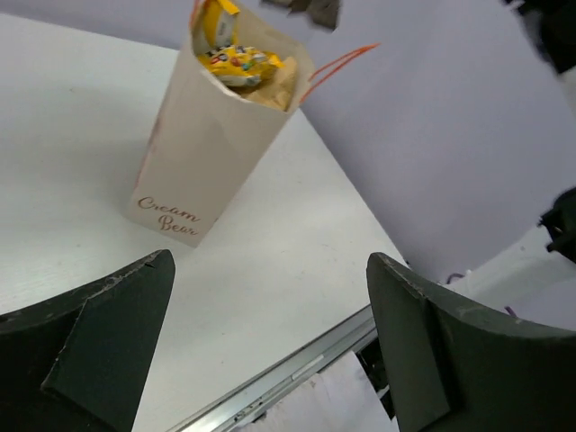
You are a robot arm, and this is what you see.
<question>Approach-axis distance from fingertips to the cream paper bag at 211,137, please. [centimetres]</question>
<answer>22.9</answer>
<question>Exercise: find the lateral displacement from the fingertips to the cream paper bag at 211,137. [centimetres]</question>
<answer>left by 7.2</answer>
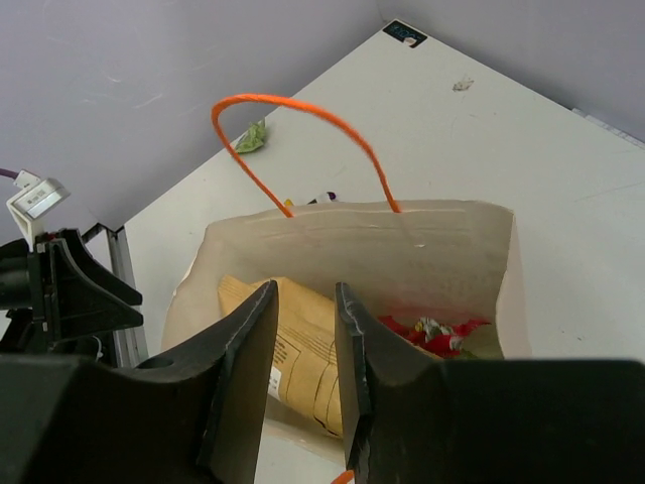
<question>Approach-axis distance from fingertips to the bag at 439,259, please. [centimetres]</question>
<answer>8.5</answer>
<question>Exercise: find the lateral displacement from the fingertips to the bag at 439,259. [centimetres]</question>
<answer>right by 8.7</answer>
